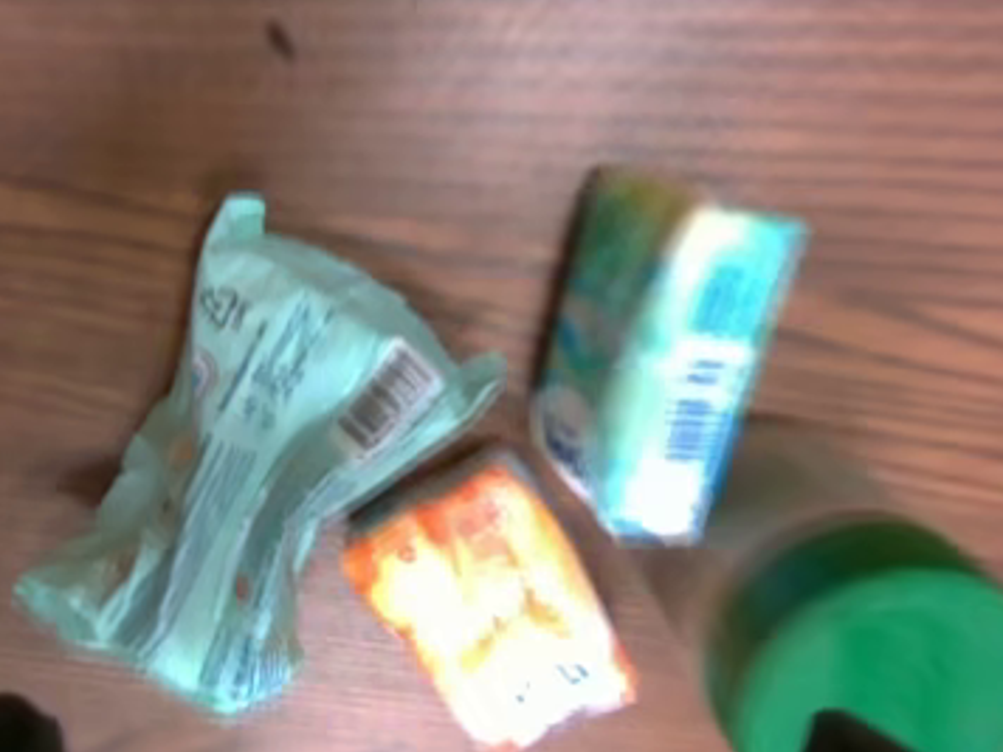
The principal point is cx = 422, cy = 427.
### Please state where the black barcode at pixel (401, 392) is relative to the camera as three numbers (x, y, z) in centimetres, using axes x right, y down, z forward.
(-0.5, -0.8, 21.7)

